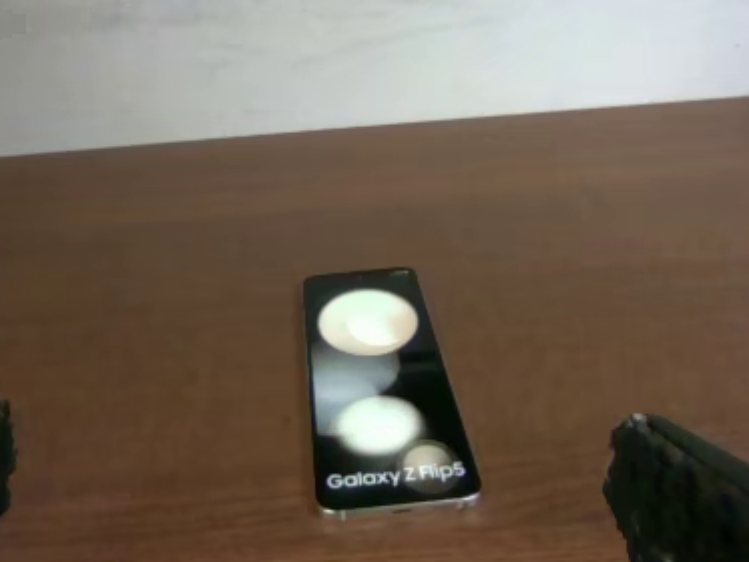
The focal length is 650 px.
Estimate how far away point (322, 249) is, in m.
0.450
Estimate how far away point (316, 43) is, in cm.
58.8
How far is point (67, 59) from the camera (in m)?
0.587
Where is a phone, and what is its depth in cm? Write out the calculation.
Pixel: (388, 432)
Endpoints: (310, 398), (450, 385)
Size in the image = sqrt((450 - 310)^2 + (398 - 385)^2) = 141 px
Actual size ≈ 7.0 cm
Distance from the camera = focal length * actual size / size in the image = 650 * 7.0 / 141 = 32.3 cm
